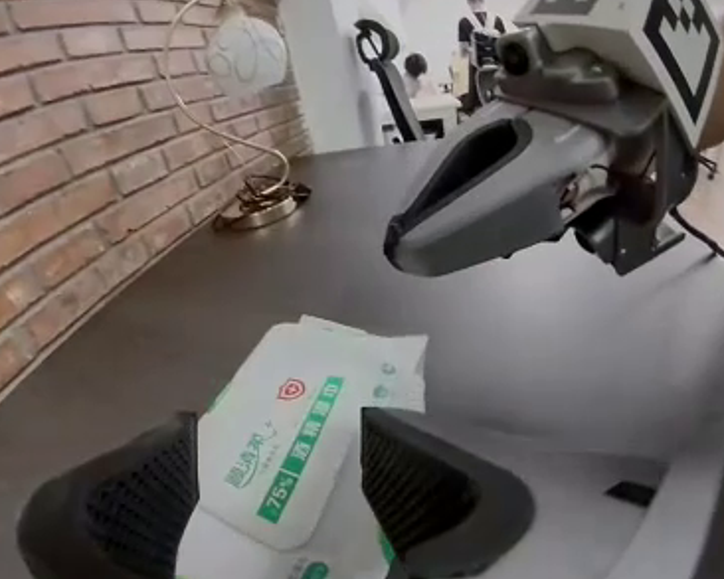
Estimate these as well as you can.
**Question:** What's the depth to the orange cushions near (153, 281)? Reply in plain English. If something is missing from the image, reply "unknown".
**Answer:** unknown

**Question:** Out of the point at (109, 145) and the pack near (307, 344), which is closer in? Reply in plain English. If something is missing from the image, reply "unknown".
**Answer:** Going with the pack near (307, 344).

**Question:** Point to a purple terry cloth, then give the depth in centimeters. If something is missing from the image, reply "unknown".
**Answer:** unknown

